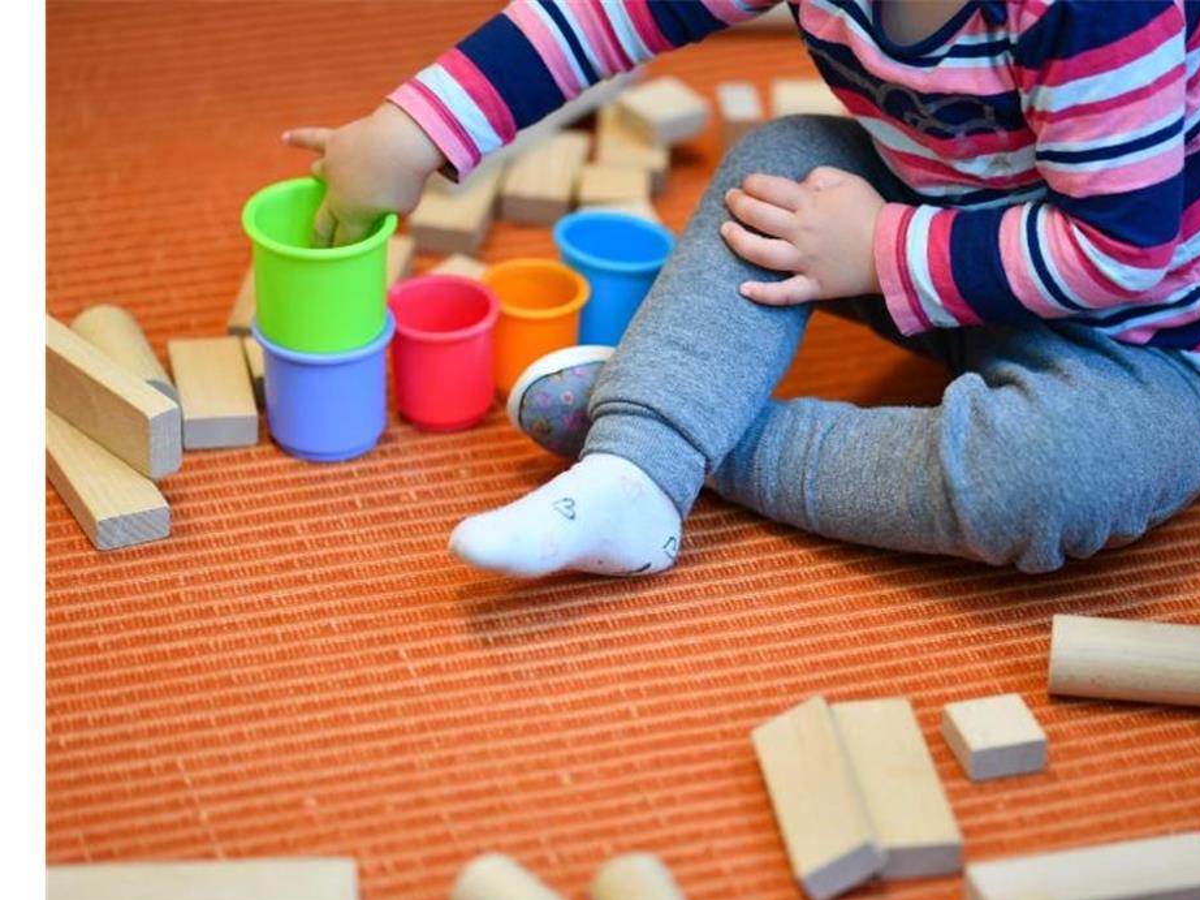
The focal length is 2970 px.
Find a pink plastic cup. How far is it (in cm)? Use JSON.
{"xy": [443, 351], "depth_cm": 169.2}
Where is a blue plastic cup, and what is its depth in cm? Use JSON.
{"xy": [326, 397], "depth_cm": 166.4}
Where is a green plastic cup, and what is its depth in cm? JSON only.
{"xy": [313, 274], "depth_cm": 161.1}
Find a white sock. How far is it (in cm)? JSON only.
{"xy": [577, 525], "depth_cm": 156.3}
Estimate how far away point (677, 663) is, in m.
1.566
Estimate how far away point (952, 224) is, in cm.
161.4
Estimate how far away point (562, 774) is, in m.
1.495
